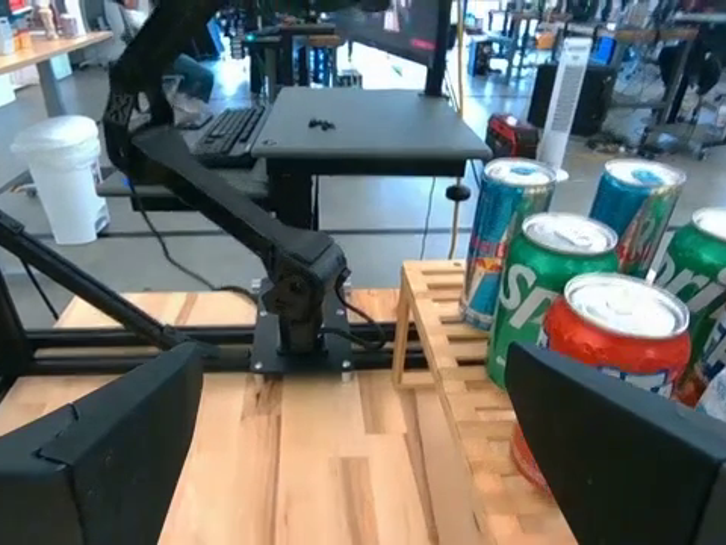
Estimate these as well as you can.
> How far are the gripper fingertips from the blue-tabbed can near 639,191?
12.8 inches
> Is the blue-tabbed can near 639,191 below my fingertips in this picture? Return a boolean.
False
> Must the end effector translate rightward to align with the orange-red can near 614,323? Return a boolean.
True
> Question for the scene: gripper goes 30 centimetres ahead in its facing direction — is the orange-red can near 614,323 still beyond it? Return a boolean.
False
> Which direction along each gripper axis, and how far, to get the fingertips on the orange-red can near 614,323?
Right 5.0 inches; down 1.7 inches; forward 4.1 inches
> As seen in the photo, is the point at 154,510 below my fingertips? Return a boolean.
True
